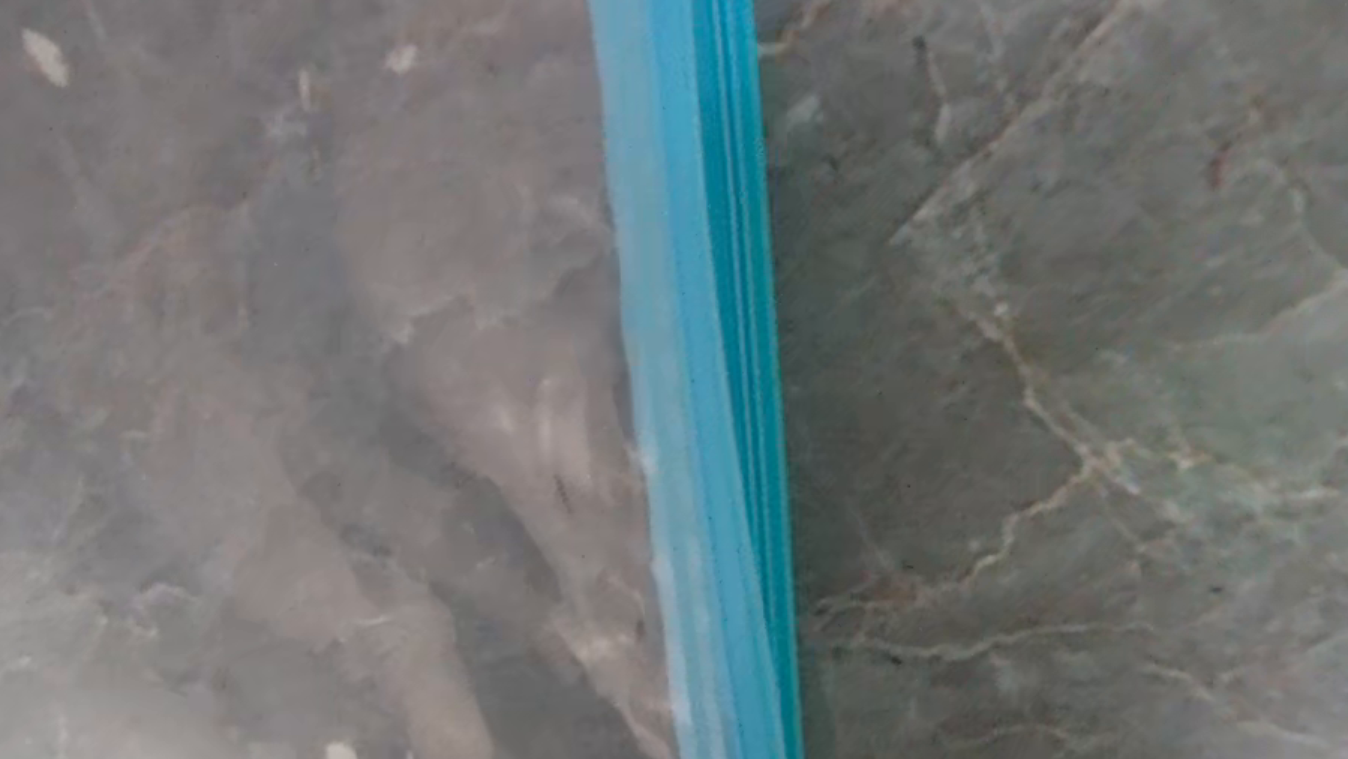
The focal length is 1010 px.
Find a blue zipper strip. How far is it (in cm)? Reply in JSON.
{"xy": [715, 612], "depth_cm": 8.9}
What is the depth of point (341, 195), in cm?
8.9
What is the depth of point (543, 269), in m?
0.087
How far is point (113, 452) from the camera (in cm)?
9.7
